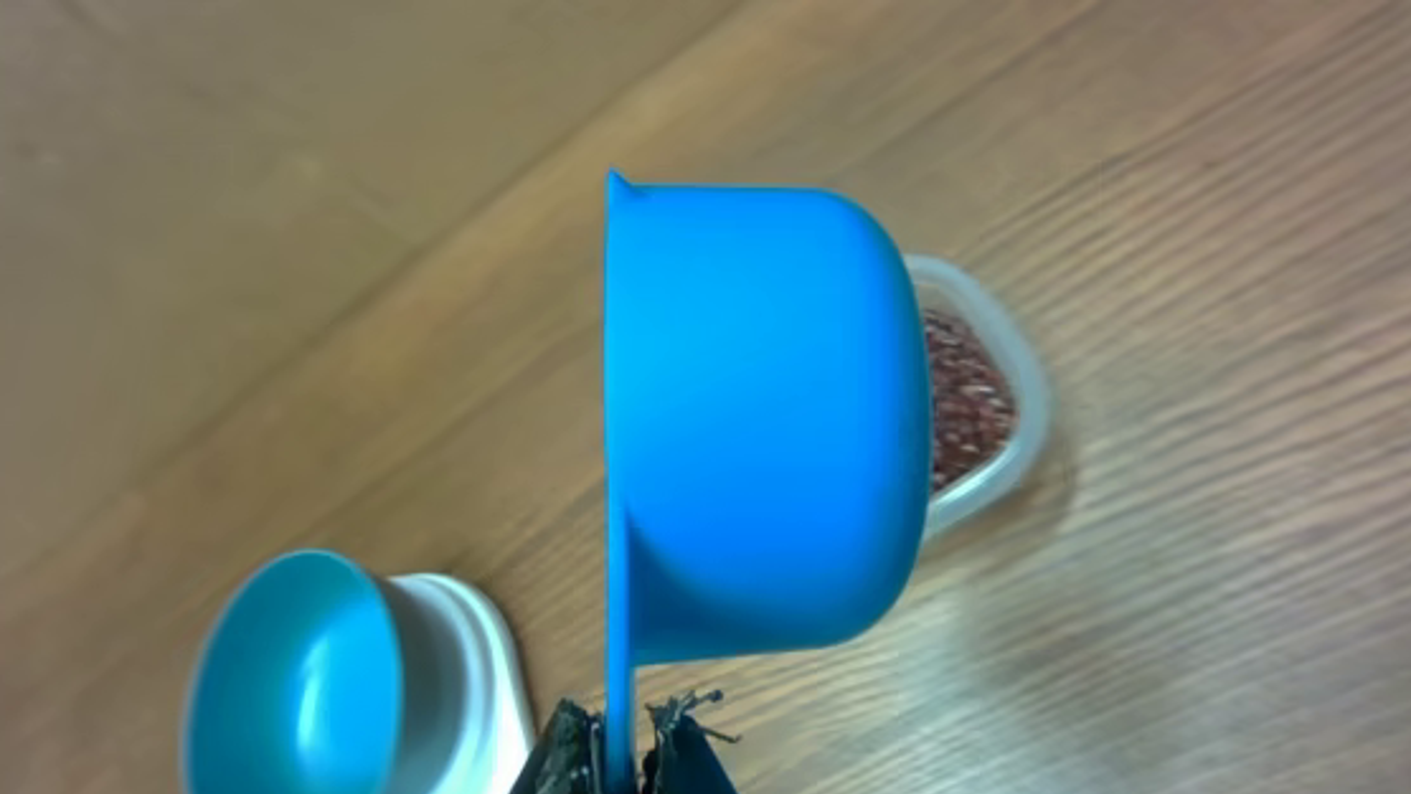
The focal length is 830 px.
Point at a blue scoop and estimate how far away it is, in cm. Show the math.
Pixel: (765, 338)
Opposite edges: (607, 508), (925, 508)
Apparent size = 925 − 607 = 318 px
Actual size ≈ 3.8 cm
Depth = focal length × actual size / apparent size = 830 × 3.8 / 318 = 9.9 cm
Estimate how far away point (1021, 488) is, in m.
0.367
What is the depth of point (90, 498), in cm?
76.2
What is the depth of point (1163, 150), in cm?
37.7
